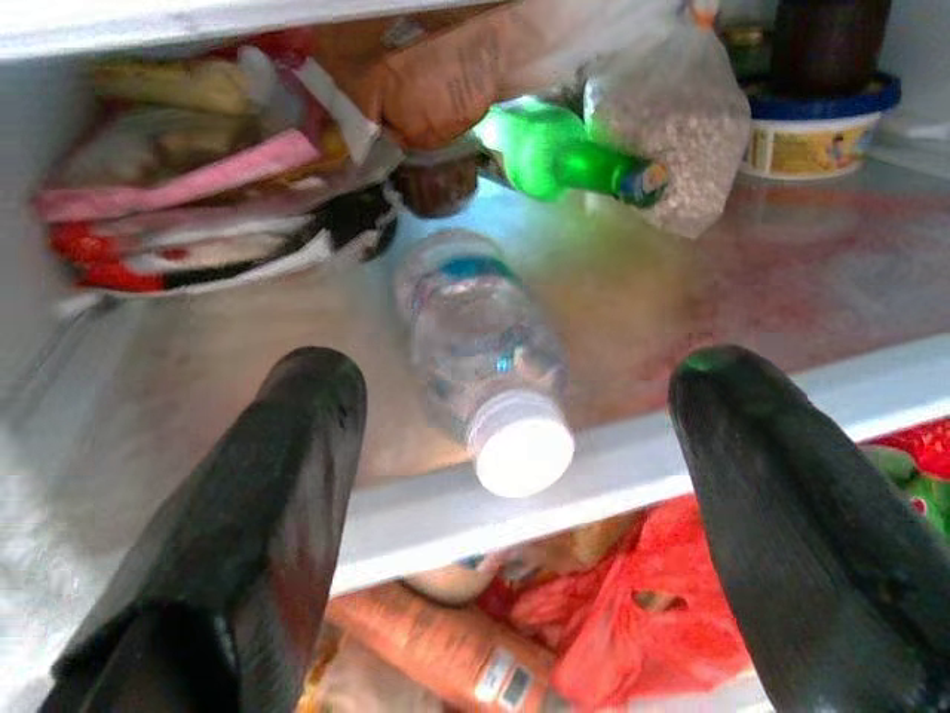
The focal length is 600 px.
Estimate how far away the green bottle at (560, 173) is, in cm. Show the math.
Real size ≈ 5.3 cm
Endpoints: (545, 200), (586, 130)
Size in the image = sqrt((586 - 545)^2 + (200 - 130)^2) = 81 px
Distance from the camera = focal length * real size / size in the image = 600 * 5.3 / 81 = 39.3 cm
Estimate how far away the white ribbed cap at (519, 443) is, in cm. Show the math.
Real size ≈ 3.3 cm
Endpoints: (499, 396), (539, 490)
Size in the image = sqrt((539 - 499)^2 + (490 - 396)^2) = 102 px
Distance from the camera = focal length * real size / size in the image = 600 * 3.3 / 102 = 19.4 cm
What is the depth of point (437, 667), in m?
0.307
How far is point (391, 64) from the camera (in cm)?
32.8
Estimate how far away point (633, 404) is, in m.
0.243
